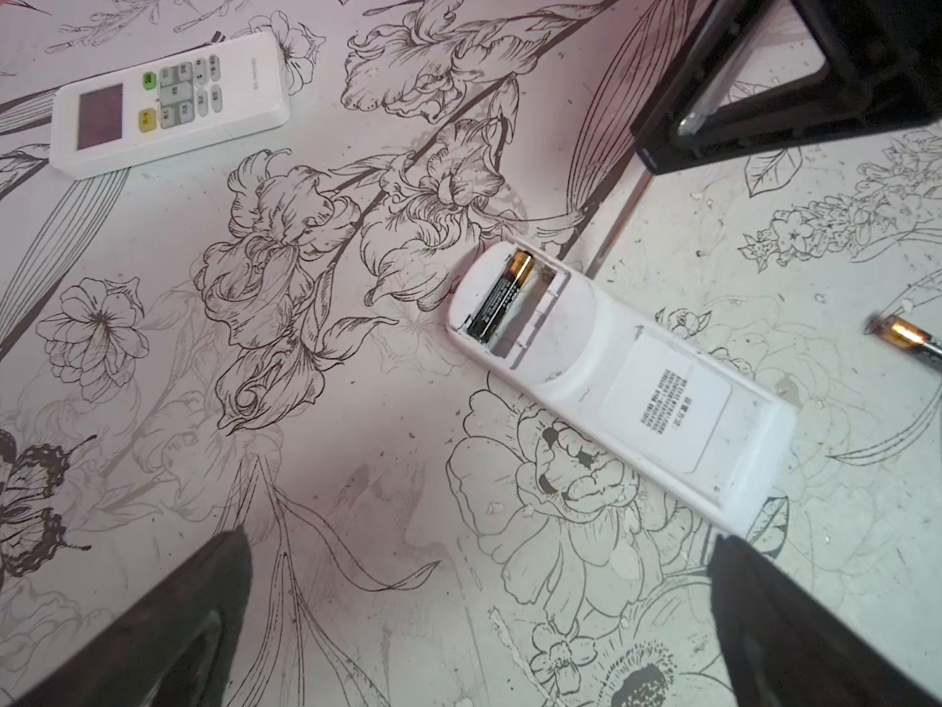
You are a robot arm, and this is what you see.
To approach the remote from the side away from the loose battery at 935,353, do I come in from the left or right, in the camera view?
left
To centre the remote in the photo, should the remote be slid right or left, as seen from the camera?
left
